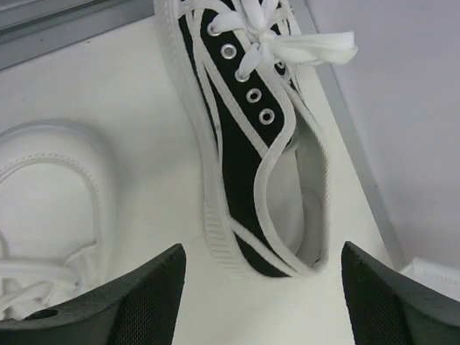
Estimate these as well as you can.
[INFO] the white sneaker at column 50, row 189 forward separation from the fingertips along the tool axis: 0.035 metres
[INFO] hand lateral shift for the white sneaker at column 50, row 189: left by 0.106 metres
